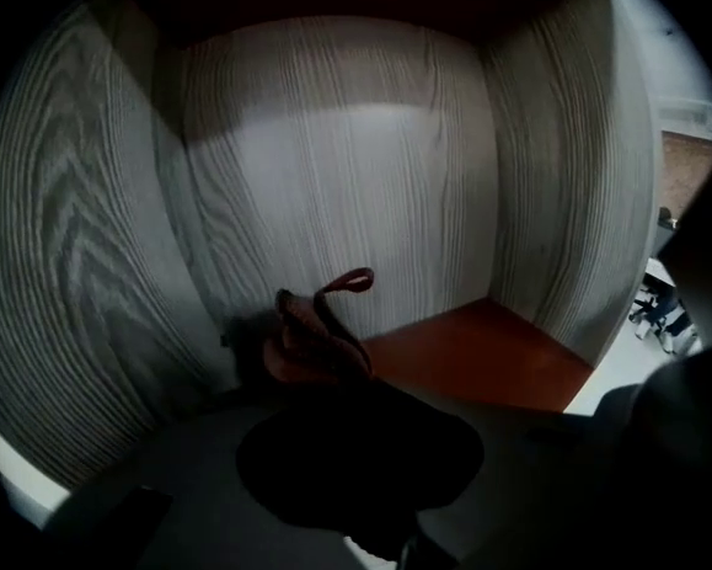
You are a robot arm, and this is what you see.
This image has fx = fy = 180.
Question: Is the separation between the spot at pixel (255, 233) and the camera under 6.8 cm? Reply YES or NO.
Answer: NO

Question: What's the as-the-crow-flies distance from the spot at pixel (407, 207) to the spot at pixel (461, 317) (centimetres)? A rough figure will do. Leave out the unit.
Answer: 12

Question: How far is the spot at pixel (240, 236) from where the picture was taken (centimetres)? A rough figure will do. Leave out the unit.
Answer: 11

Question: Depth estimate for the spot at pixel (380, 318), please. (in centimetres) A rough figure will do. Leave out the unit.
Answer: 16

